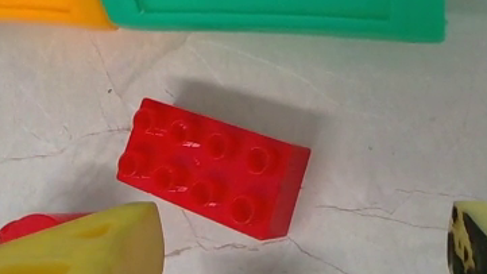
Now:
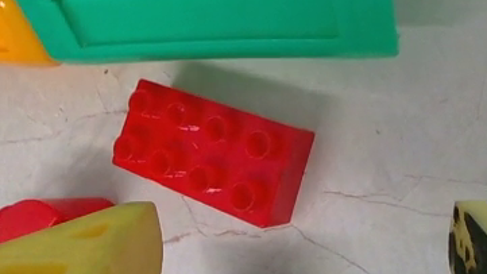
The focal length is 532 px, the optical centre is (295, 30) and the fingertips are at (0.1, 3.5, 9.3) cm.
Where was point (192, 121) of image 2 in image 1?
[194, 138]
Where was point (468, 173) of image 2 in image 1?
[456, 187]
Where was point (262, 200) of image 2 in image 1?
[261, 213]
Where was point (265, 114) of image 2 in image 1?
[263, 131]
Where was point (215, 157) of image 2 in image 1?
[215, 172]
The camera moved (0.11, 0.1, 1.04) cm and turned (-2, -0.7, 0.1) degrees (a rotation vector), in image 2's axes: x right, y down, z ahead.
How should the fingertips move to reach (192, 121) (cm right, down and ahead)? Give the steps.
In image 1: (194, 138)
Lens distortion: small, but the shift is too small to rely on once the turn is undone
Depth: about 17.4 cm
Right of the camera = (x - centre x) * depth / focal length = (192 - 295) * 17.4 / 532 = -3.4 cm
Down from the camera = (y - centre y) * depth / focal length = (121 - 30) * 17.4 / 532 = 3.0 cm
From the fingertips = (right, down, depth) - fingertips = (-3.4, 3.0, 17.4) - (0.1, 3.5, 9.3) = (-3.5, -0.5, 8.1) cm
If I closed now, would that point be between the fingertips? no
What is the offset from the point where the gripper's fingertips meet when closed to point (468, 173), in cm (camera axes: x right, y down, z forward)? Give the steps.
In image 1: (456, 187)
Lens distortion: small
Corrected for the turn = (456, 187) rotated by (2, 0.7, -0.1) degrees = (462, 167)
Parallax in x = 462 - 468 = -6 px, too small to triangulate
Depth: about 15.8 cm
Right of the camera = (x - centre x) * depth / focal length = (468 - 295) * 15.8 / 532 = 5.1 cm
Down from the camera = (y - centre y) * depth / focal length = (173 - 30) * 15.8 / 532 = 4.2 cm
From the fingertips = (right, down, depth) - fingertips = (5.1, 4.2, 15.8) - (0.1, 3.5, 9.3) = (5.0, 0.7, 6.5) cm
If I closed now, would that point be between the fingertips? no
